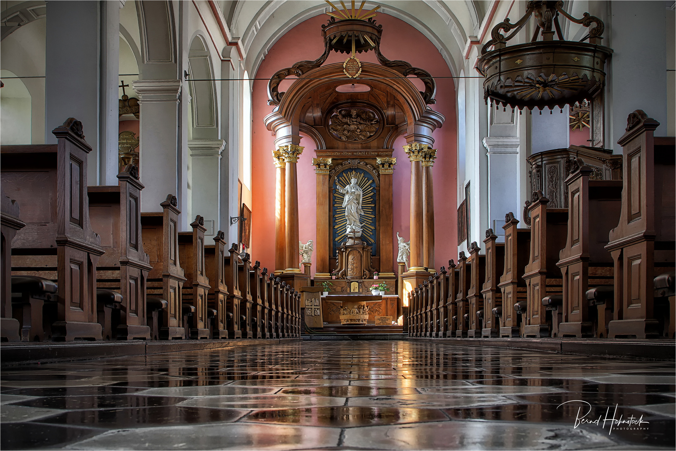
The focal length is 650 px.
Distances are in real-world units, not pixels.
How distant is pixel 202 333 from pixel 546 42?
190 inches

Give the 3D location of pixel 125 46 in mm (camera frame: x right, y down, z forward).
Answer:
(-5045, -4239, 15445)

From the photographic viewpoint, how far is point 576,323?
4465 mm

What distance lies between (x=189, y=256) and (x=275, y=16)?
11851 mm

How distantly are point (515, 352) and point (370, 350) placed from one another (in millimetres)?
1220

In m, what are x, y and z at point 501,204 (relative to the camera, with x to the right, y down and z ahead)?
(3.48, -0.45, 13.84)

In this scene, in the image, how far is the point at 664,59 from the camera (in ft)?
24.7

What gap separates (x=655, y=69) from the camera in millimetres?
7504

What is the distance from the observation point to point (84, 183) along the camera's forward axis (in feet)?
14.1

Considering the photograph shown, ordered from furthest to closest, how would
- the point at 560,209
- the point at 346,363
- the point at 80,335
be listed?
the point at 560,209 → the point at 80,335 → the point at 346,363

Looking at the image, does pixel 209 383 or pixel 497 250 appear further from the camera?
pixel 497 250

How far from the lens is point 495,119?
551 inches

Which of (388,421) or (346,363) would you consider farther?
(346,363)

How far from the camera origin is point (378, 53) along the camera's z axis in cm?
1509

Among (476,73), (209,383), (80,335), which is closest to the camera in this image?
(209,383)

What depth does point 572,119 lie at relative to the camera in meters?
16.2

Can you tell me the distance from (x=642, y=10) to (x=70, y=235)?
681cm

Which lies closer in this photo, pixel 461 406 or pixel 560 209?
pixel 461 406

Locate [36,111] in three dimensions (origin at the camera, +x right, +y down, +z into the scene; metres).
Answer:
(-6.21, -2.34, 13.38)

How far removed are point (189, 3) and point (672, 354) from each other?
36.7ft

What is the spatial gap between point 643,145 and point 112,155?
19.0 feet

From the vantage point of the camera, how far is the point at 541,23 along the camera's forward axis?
782 centimetres

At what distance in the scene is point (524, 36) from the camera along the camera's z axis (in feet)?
37.8
